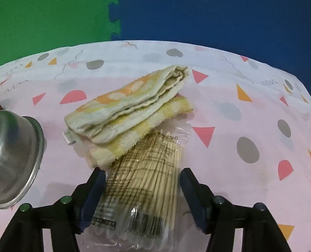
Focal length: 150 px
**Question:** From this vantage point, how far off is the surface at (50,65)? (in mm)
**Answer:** 226mm or so.

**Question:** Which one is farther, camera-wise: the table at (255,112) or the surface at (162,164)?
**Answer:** The farther one is the table at (255,112).

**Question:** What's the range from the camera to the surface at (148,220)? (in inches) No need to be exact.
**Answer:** About 3in.

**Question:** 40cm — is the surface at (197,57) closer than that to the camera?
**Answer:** Yes

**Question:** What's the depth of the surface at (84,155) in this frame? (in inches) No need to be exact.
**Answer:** Its depth is about 5in.

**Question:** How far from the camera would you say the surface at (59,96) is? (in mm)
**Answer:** It's about 176mm away.

